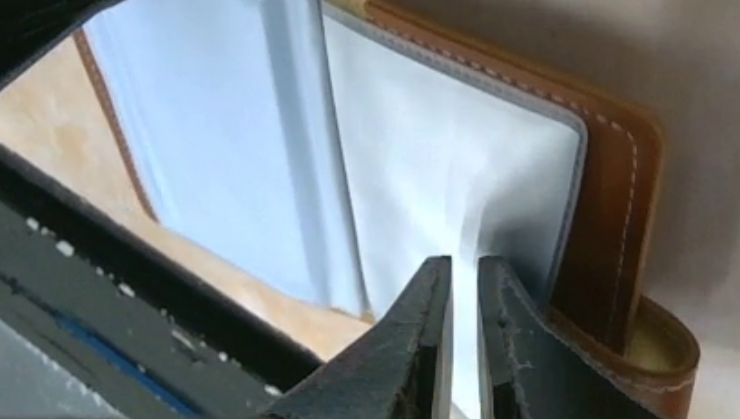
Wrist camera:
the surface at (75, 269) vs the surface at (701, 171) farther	the surface at (75, 269)
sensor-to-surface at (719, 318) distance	5.5 inches
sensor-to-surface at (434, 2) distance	5.4 inches
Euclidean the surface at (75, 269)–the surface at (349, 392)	11.1 inches
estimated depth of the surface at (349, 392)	3.4 inches
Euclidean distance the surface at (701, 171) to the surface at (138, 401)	12.4 inches
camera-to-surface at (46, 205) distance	12.9 inches
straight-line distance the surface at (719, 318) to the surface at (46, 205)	10.6 inches
